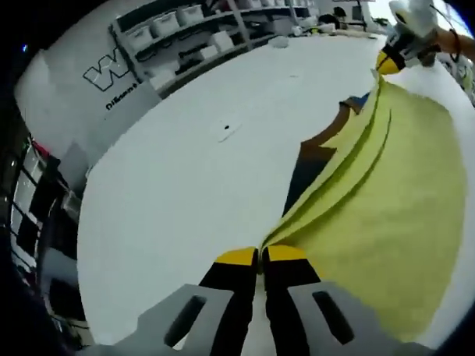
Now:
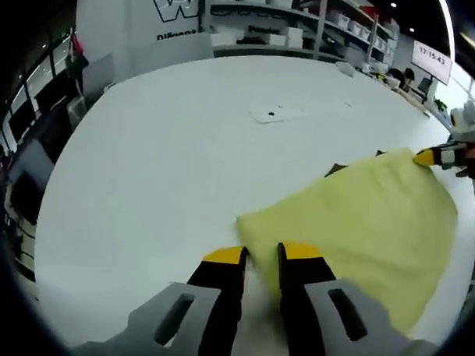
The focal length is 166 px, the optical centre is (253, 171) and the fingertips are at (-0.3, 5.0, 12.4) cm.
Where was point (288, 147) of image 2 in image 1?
[254, 148]
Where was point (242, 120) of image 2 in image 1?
[206, 146]
